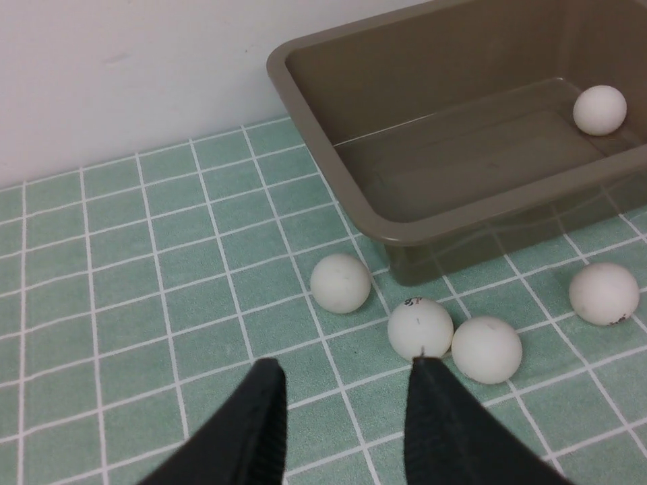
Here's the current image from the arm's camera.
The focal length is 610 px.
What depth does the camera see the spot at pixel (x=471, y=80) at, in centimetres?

53.8cm

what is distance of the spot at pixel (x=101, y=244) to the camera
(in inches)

18.5in

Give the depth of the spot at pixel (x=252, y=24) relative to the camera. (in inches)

19.8in

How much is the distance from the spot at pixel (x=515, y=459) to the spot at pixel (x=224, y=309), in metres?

0.353m

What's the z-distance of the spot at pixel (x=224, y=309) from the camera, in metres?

0.419m

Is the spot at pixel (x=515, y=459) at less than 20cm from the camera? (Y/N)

Y

